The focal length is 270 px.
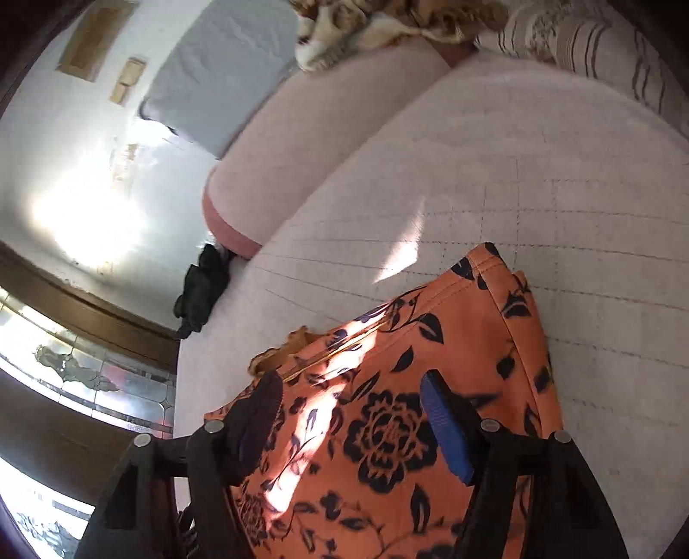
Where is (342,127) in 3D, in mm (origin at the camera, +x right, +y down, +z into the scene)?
(-12, -351, 455)

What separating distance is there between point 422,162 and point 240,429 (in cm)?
32.4

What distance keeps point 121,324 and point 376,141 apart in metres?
1.413

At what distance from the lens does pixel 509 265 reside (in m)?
0.164

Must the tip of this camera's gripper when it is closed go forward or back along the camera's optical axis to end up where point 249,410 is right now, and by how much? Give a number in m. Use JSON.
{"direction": "back", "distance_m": 0.045}

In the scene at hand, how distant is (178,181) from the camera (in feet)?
2.459

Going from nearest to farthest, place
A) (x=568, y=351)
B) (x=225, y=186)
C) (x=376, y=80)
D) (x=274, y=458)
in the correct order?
(x=568, y=351), (x=274, y=458), (x=376, y=80), (x=225, y=186)

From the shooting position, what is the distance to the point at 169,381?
1.091 meters

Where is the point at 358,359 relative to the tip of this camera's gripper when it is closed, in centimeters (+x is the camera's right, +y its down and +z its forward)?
(0.7, 0.9, 7.5)

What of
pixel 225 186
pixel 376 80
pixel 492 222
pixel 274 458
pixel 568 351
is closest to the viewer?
pixel 568 351

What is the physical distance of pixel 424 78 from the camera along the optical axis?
374mm

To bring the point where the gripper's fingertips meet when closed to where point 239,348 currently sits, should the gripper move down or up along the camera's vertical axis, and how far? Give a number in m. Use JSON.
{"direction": "down", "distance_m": 0.049}

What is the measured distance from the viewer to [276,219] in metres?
0.596

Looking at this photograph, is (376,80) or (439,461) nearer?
(439,461)

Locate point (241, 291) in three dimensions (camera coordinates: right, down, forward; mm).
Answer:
(-244, -23, 581)

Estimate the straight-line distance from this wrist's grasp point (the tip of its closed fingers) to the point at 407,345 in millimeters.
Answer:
61

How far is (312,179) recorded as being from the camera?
530mm

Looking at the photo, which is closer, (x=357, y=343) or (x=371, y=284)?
(x=357, y=343)

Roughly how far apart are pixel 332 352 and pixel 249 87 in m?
0.667

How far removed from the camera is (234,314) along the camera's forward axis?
54.8cm

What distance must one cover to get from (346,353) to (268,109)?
56.4cm

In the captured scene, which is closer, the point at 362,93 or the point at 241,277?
the point at 362,93

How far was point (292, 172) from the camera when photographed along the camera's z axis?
52.2cm

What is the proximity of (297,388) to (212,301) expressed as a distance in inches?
21.28

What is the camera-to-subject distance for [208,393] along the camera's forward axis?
0.487m

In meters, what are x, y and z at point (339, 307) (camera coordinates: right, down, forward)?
(-0.010, 0.006, 0.286)

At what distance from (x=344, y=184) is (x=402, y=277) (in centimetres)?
26.1
